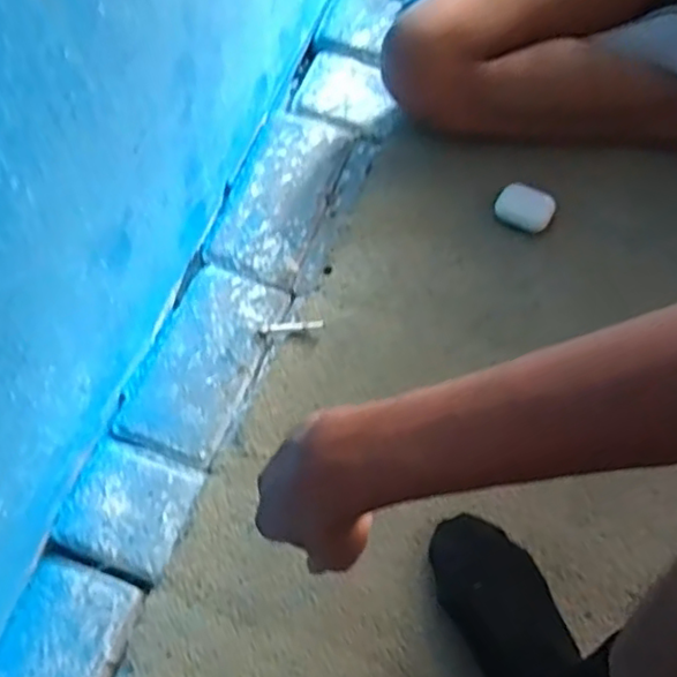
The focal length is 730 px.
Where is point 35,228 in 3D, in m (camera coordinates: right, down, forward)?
(-0.220, -0.078, 0.542)

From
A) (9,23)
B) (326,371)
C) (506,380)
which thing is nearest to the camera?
(506,380)

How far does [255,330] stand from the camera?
2.539ft

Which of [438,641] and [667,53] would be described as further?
[667,53]

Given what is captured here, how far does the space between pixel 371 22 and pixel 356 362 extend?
45.2cm

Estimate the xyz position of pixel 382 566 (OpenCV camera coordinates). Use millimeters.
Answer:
(40, 208, 652)

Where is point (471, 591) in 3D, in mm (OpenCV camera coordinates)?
(114, 217, 613)

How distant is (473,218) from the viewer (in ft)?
2.65

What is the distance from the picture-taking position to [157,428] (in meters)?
0.73

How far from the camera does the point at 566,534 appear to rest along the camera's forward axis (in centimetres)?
65.6

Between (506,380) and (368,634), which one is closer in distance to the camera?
(506,380)

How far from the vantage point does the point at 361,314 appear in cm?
77.3

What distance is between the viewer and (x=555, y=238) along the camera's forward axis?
79.7cm

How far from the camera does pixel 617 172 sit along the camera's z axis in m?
0.79

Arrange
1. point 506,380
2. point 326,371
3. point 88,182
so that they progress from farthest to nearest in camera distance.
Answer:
point 326,371 > point 88,182 > point 506,380

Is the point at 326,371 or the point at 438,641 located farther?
the point at 326,371

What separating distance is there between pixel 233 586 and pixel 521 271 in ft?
1.42

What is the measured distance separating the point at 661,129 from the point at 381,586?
0.56 metres

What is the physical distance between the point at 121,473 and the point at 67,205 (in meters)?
0.27

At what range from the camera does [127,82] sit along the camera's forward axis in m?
0.60

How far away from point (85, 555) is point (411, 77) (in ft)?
1.94

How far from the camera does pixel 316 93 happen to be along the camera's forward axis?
35.51 inches

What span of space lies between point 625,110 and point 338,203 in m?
0.32
